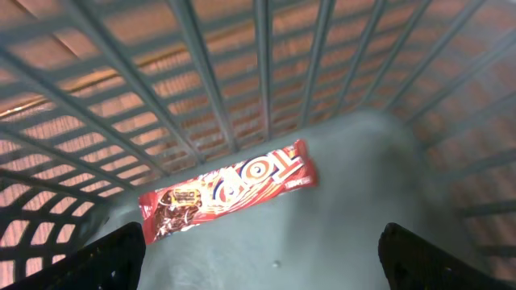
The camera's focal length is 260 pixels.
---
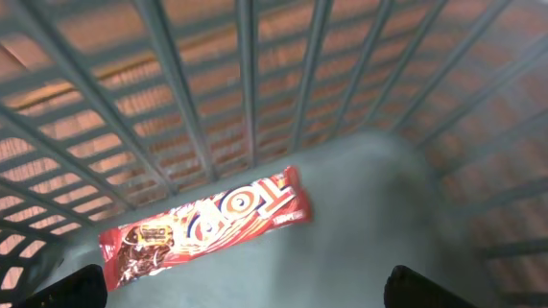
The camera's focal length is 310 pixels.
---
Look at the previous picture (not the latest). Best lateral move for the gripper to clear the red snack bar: right.
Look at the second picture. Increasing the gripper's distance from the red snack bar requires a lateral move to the right.
